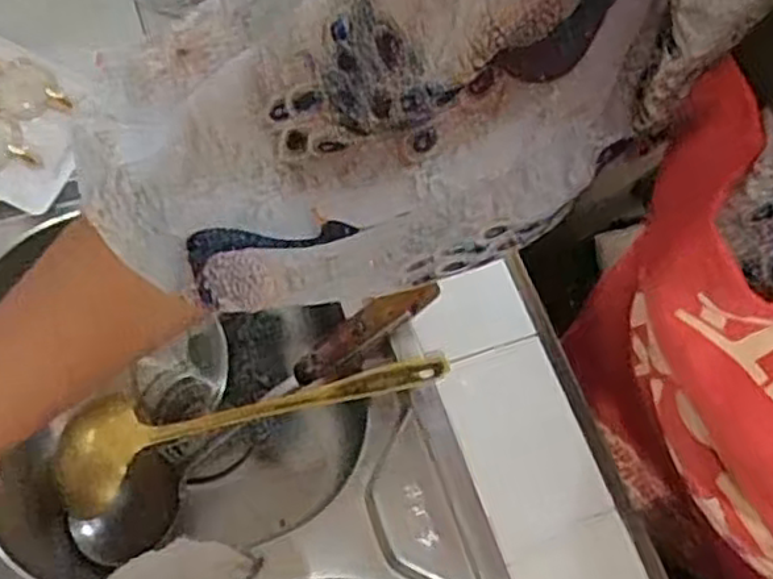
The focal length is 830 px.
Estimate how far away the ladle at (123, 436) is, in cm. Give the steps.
Edge pixels: (63, 509), (441, 355)
Actual size ≈ 30.8 cm
Apparent size = √((441 - 63)² + (509 - 355)²) = 408 px
Distance = focal length · actual size / apparent size = 830 · 30.8 / 408 = 62.7 cm
